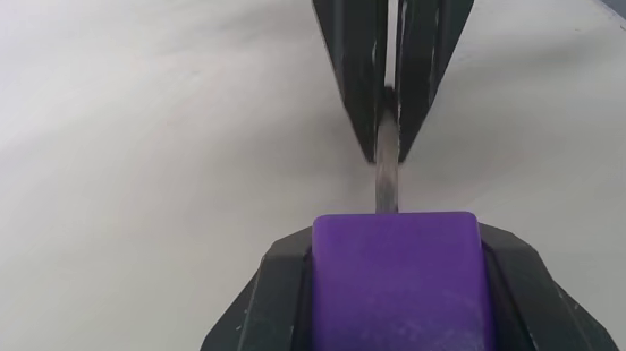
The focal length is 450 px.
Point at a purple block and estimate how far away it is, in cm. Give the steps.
Pixel: (399, 301)
Edges: (313, 306), (489, 300)
Span in pixels = sqrt((489 - 313)^2 + (306 - 300)^2) = 176 px
Physical span: about 2.8 cm
Depth = focal length * physical span / span in pixels = 450 * 2.8 / 176 = 7.2 cm
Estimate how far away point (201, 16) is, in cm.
16.2
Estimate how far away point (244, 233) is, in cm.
11.0
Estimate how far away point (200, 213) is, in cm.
11.6
